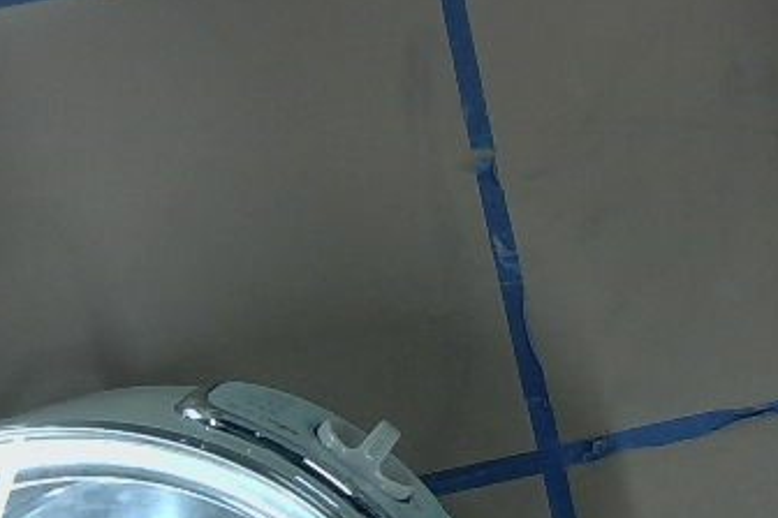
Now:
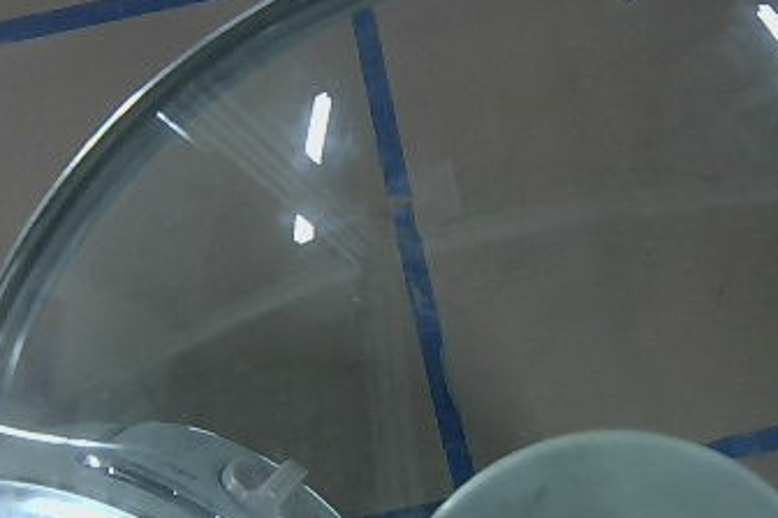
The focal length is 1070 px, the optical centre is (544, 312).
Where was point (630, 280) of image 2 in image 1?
[712, 236]
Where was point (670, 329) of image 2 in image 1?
[750, 284]
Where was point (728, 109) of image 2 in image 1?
out of view
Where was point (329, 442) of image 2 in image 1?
[412, 395]
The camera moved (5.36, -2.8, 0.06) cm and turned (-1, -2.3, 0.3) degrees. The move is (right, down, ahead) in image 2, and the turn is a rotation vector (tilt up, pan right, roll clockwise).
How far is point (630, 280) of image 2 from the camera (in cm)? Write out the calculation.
Match in image 1: (712, 236)
Lens distortion: small
Without the rotation = (712, 236) rotated by (1, 2.3, -0.3) degrees = (756, 216)
Parallax in x = 756 - 630 = 126 px
Pixels from centre = 756 - 544 = 212 px
Depth = (focal length × move right - pixels from centre × move ahead) / parallax = (1070 × 5.36 - 212 × 0.06) / 126 = (5735.2 - 12.72) / 126 = 5722.48 / 126 = 45.4 cm
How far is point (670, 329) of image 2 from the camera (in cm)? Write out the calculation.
Match in image 1: (750, 284)
Lens distortion: small
Without the rotation = (750, 284) rotated by (1, 2.3, -0.3) degrees = (795, 264)
Parallax in x = 795 - 670 = 125 px
Pixels from centre = 795 - 544 = 251 px
Depth = (focal length × move right - pixels from centre × move ahead) / parallax = (1070 × 5.36 - 251 × 0.06) / 125 = (5735.2 - 15.06) / 125 = 5720.14 / 125 = 45.8 cm
